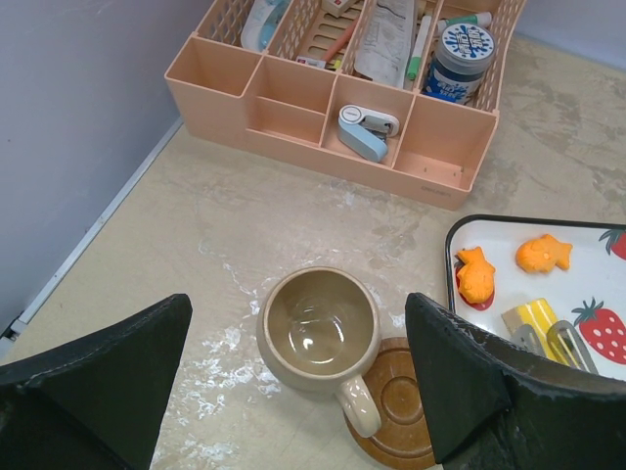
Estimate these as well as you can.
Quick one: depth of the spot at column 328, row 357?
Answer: 13.7 in
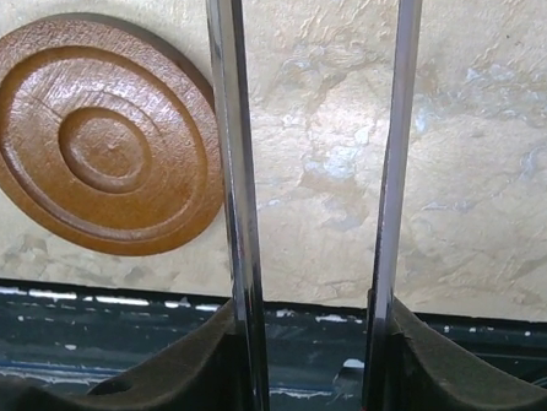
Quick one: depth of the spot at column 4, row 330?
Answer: 11.6 in
